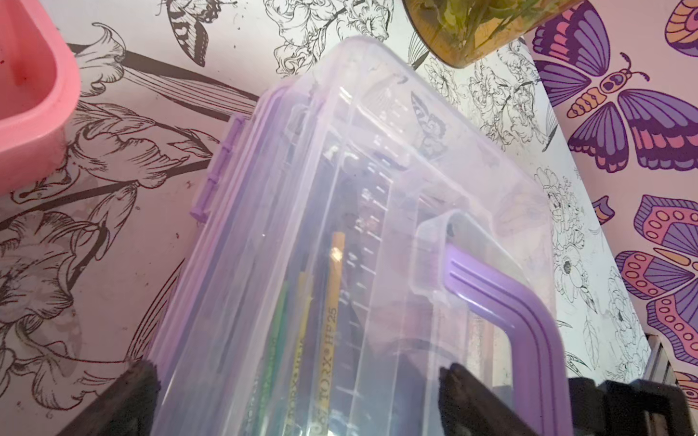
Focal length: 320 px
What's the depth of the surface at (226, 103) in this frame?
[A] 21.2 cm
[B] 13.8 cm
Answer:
[A]
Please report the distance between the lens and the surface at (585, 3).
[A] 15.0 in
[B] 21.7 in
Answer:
[B]
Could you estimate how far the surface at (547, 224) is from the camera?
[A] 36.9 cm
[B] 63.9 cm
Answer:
[A]
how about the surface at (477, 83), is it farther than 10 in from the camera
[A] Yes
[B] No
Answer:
[A]
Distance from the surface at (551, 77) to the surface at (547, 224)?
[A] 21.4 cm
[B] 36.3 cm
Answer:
[B]
